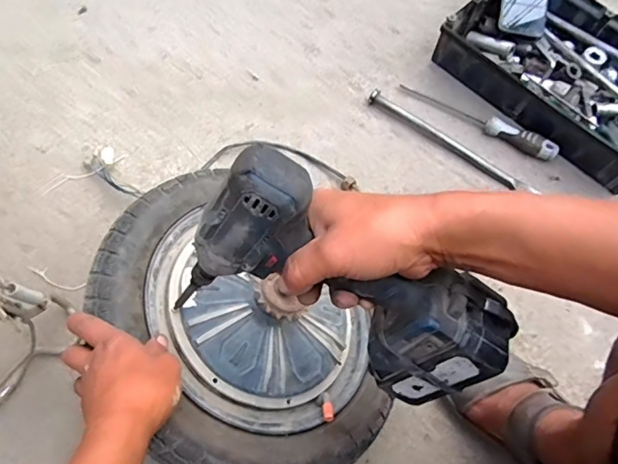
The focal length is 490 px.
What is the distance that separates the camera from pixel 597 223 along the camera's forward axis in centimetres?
31.1

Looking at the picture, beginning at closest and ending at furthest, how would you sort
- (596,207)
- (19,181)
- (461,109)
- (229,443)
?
(596,207) → (229,443) → (19,181) → (461,109)

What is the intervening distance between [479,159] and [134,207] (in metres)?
0.53

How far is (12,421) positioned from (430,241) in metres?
0.58

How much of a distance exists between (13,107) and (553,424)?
0.86 m

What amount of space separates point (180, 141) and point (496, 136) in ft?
1.64

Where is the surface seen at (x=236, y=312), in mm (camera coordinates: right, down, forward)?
(-75, 83, 498)

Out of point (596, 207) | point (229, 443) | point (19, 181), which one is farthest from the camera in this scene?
point (19, 181)

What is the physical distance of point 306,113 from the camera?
2.608 ft

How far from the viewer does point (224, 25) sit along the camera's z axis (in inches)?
33.10

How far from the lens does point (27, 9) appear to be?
0.82 m

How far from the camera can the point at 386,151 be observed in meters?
0.78

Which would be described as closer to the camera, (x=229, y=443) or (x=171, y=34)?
(x=229, y=443)

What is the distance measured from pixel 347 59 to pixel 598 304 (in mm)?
621

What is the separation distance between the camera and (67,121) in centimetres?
75.2

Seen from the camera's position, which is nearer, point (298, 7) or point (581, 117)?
point (581, 117)

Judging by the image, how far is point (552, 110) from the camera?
0.74m

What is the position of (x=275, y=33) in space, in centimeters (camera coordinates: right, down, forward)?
(-5.9, -34.5, 84.3)

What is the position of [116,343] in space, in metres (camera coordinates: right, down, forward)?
(-0.160, 0.093, 0.396)

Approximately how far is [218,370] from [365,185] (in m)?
0.39

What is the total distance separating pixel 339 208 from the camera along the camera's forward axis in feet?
1.12

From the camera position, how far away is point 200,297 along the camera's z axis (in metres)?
0.50

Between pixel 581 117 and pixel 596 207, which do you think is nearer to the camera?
pixel 596 207
